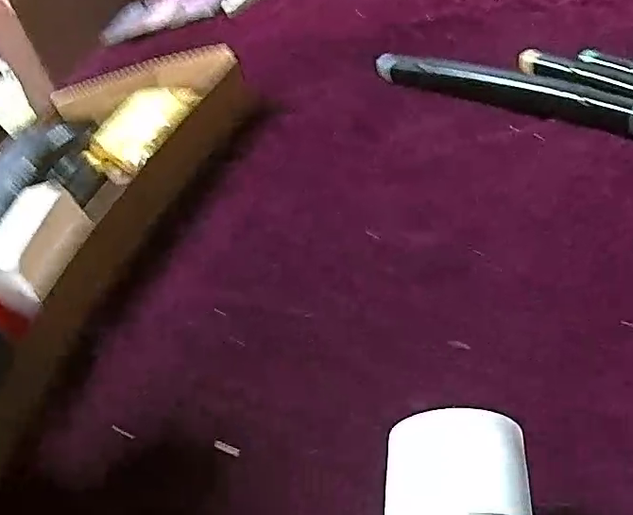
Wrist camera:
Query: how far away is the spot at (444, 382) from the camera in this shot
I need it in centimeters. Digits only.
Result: 16.5
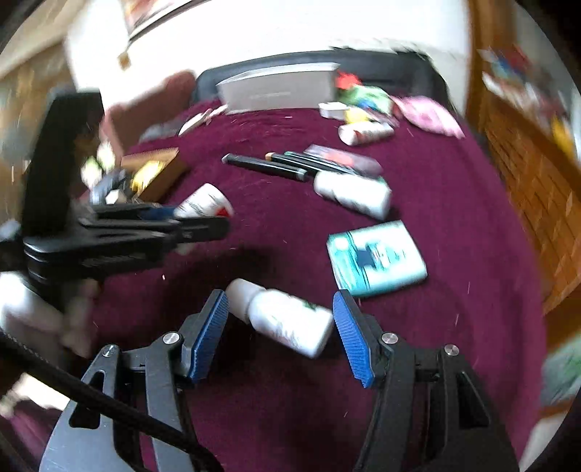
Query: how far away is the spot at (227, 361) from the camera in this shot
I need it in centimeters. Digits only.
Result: 14.8
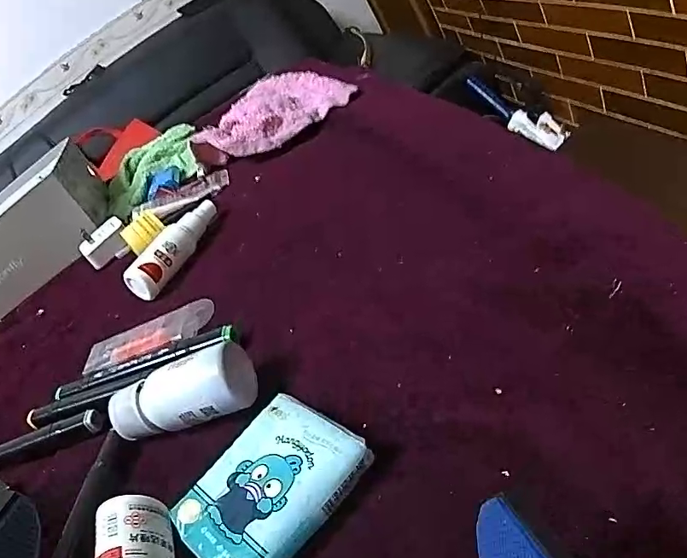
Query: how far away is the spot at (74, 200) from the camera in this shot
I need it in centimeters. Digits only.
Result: 48.3
